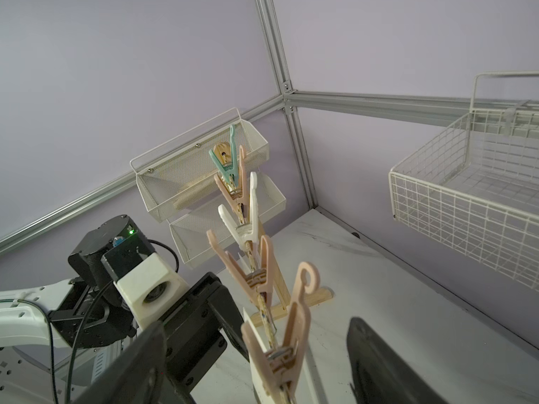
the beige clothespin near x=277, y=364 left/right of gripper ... right
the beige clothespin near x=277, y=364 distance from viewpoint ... 12.6 centimeters
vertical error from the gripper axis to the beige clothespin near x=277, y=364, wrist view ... 4.2 centimeters down
